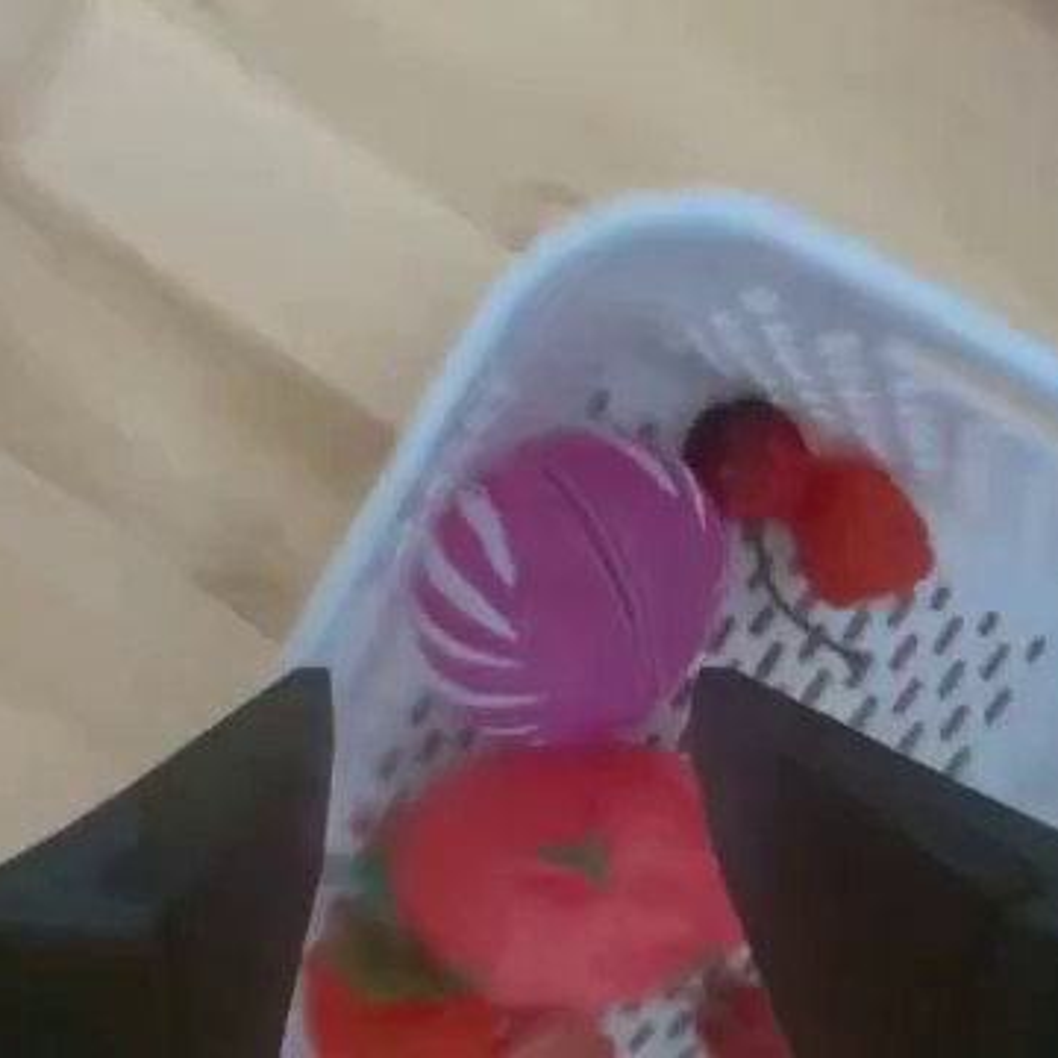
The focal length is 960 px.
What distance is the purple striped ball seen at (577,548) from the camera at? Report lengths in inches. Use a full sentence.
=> Measured from the camera, the purple striped ball seen at (577,548) is 6 in away.
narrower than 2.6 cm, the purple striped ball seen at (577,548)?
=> no
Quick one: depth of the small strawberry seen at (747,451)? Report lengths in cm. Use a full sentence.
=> Along the camera's viewing axis, the small strawberry seen at (747,451) is 17 cm out.
